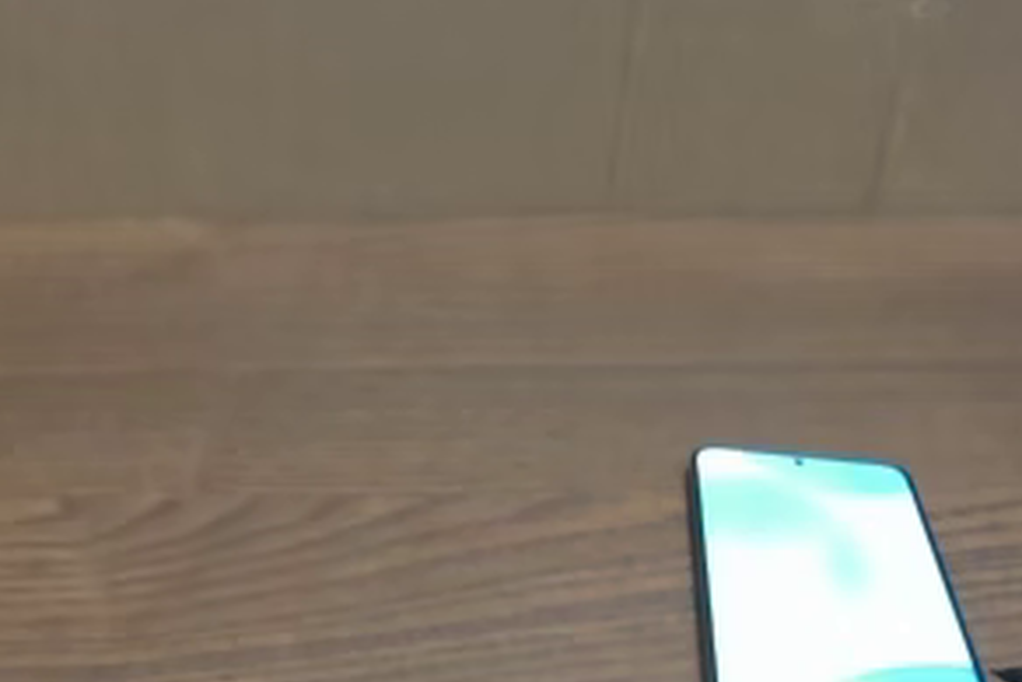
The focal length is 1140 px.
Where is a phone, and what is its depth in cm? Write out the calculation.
Position in the image: (834, 645)
Edges: (705, 649), (963, 631)
Size in pixels = sqrt((963 - 705)^2 + (649 - 631)^2) = 259 px
Actual size ≈ 7.8 cm
Distance from the camera = focal length * actual size / size in pixels = 1140 * 7.8 / 259 = 34.3 cm
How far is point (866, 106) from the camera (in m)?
0.605
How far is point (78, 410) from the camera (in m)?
0.452
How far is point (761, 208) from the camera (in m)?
0.631
